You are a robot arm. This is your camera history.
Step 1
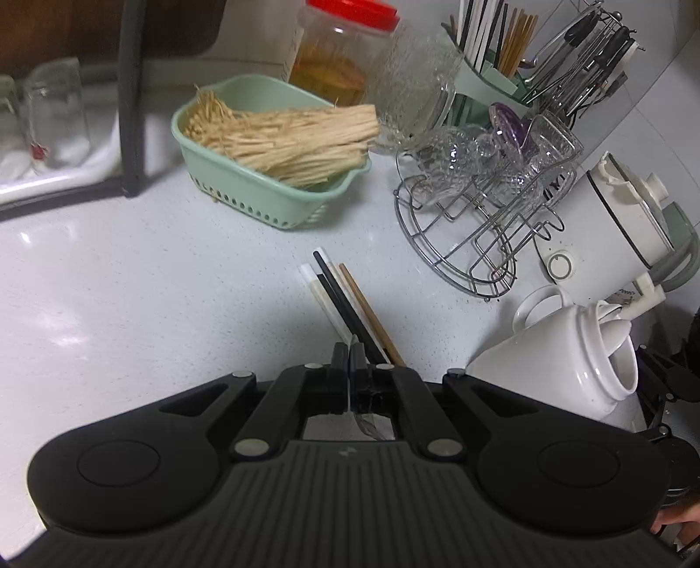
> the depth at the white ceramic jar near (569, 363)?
about 6 inches
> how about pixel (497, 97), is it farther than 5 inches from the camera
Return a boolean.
true
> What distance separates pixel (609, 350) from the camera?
about 6 inches
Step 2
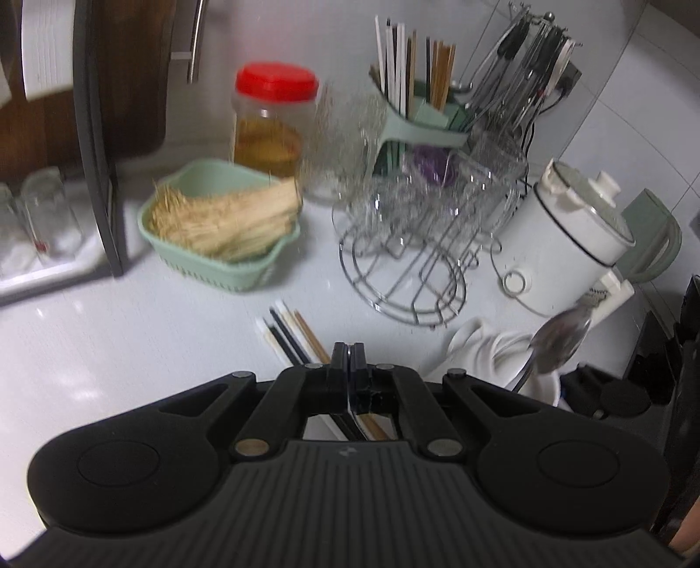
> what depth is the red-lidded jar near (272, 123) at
about 12 inches
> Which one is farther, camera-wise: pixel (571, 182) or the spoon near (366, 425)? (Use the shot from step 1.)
pixel (571, 182)
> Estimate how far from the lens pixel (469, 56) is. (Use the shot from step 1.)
about 11 inches
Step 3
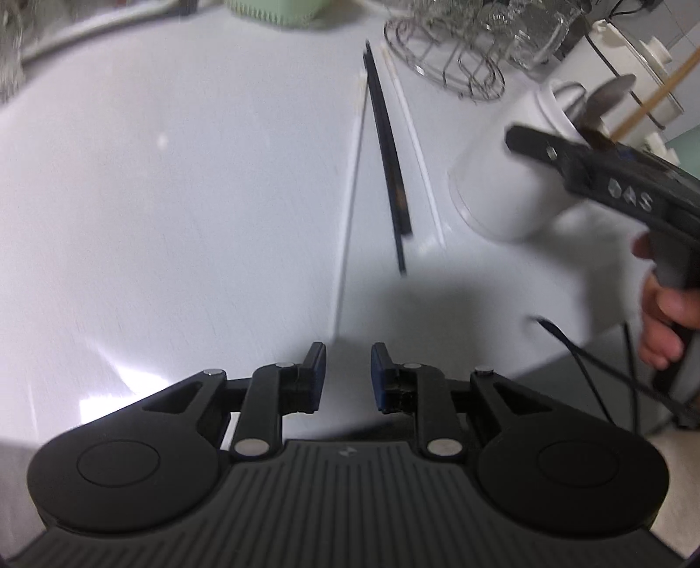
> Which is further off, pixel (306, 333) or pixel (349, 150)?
pixel (349, 150)
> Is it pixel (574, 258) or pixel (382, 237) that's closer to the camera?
pixel (382, 237)
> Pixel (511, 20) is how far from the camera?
about 11 inches
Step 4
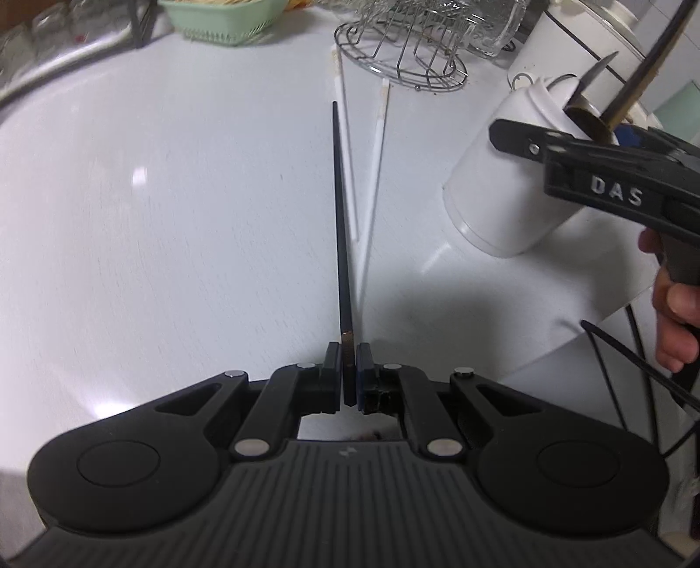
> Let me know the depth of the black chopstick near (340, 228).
about 8 inches
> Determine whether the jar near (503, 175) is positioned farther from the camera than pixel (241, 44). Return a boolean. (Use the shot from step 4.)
false
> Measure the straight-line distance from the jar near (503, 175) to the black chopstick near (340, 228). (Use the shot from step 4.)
about 4 inches
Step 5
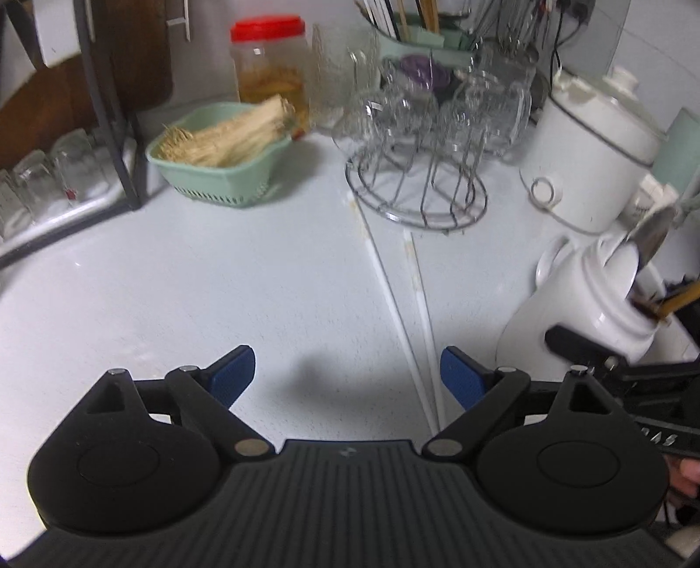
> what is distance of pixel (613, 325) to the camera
about 5 inches
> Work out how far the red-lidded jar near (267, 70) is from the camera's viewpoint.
about 12 inches
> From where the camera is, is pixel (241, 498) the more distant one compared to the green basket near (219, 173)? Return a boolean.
false
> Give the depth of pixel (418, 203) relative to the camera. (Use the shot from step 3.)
about 10 inches
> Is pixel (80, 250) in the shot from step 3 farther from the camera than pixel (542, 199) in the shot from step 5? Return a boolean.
false
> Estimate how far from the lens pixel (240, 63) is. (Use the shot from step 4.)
about 11 inches
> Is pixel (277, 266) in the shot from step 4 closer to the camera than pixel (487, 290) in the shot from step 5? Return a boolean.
true
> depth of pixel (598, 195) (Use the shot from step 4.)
about 4 inches
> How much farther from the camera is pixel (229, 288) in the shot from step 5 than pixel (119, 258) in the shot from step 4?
3 inches
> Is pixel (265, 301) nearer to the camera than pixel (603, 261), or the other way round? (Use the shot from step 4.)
pixel (265, 301)
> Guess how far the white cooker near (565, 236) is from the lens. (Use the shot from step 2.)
about 14 inches
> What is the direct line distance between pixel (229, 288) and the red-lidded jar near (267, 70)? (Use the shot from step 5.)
about 10 inches
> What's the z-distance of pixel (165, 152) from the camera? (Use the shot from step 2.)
about 14 inches
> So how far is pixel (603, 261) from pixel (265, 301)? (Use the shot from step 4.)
about 13 inches
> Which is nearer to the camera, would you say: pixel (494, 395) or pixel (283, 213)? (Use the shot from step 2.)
pixel (494, 395)
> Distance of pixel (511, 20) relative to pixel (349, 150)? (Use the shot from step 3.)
about 12 inches
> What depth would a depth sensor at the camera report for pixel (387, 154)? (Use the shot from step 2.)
about 16 inches
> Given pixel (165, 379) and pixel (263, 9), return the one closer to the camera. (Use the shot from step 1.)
pixel (165, 379)
